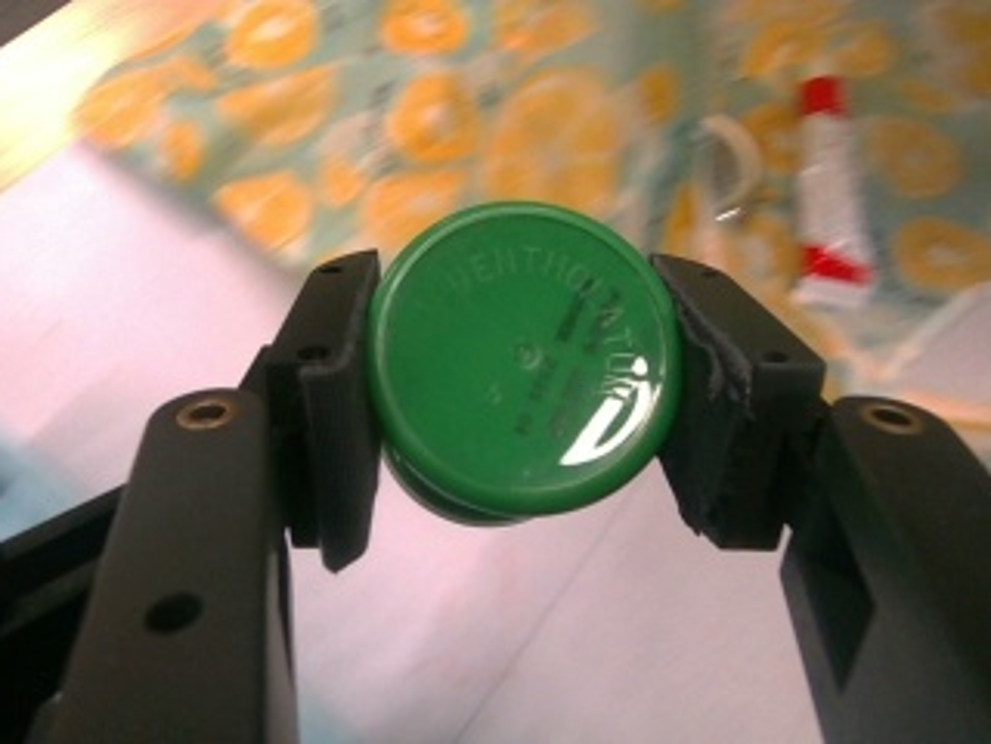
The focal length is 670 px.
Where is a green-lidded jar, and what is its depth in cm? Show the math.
Location: (521, 379)
Edges: (373, 383), (678, 332)
Apparent size = √((678 - 373)² + (383 - 332)²) = 309 px
Actual size ≈ 3.7 cm
Depth = focal length × actual size / apparent size = 670 × 3.7 / 309 = 8.0 cm
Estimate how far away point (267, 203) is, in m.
0.289
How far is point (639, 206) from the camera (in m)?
0.305
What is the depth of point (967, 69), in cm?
33.7
